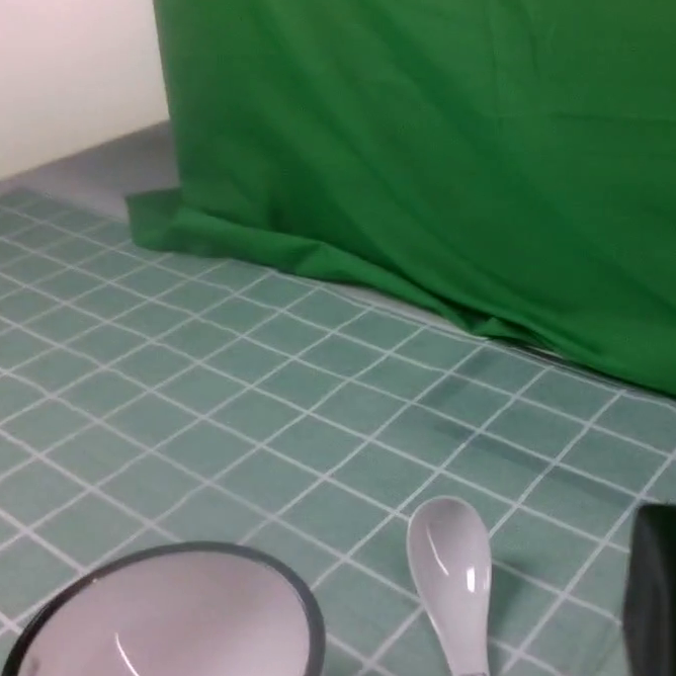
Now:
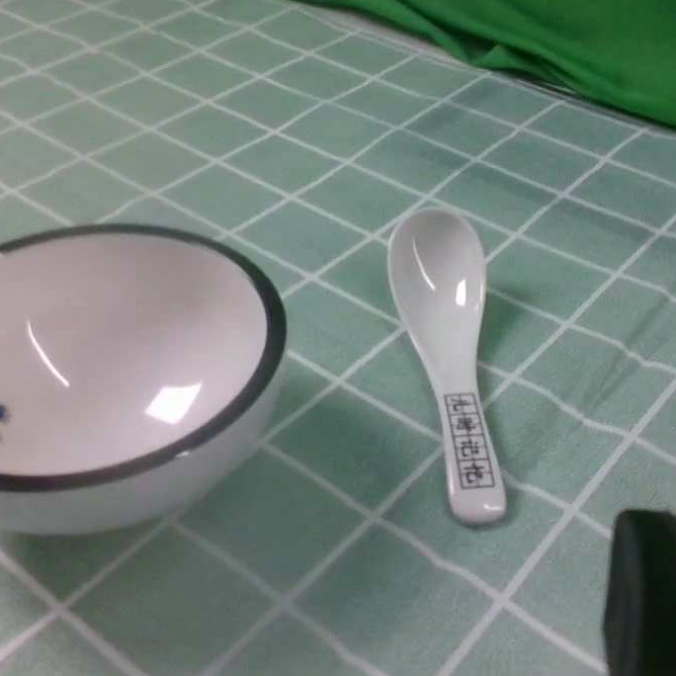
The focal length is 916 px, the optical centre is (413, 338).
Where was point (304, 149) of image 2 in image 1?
[333, 428]
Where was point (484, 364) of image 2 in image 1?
[493, 640]
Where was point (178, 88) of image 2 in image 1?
[226, 375]
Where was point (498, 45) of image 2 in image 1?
[493, 317]
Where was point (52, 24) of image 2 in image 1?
[117, 318]
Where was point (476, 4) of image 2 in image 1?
[473, 282]
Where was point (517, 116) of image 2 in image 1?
[513, 385]
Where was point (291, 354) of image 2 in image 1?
[330, 639]
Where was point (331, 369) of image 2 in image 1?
[363, 652]
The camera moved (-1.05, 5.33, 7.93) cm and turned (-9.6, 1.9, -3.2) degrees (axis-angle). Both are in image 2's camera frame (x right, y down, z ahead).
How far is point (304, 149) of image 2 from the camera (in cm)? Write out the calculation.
Match in image 1: (333, 428)
Lens distortion: small
Corrected for the turn = (333, 428) rotated by (9.6, -1.9, 3.2) degrees = (302, 269)
Shift in y = 269 - 149 = 120 px
Pixels from centre = 269 - 338 = -69 px
Depth = (focal length × move down - pixels from centre × move ahead) / shift = (916 × 5.33 - (-69) × 7.93) / 120 = (4882.28 - (-547.17)) / 120 = 5429.45 / 120 = 45.2 cm
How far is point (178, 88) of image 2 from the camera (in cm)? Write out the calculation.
Match in image 1: (226, 375)
Lens distortion: small
Corrected for the turn = (226, 375) rotated by (9.6, -1.9, 3.2) degrees = (195, 209)
Shift in y = 209 - 88 = 121 px
Pixels from centre = 209 - 338 = -129 px
Depth = (focal length × move down - pixels from centre × move ahead) / shift = (916 × 5.33 - (-129) × 7.93) / 121 = (4882.28 - (-1022.97)) / 121 = 5905.25 / 121 = 48.8 cm
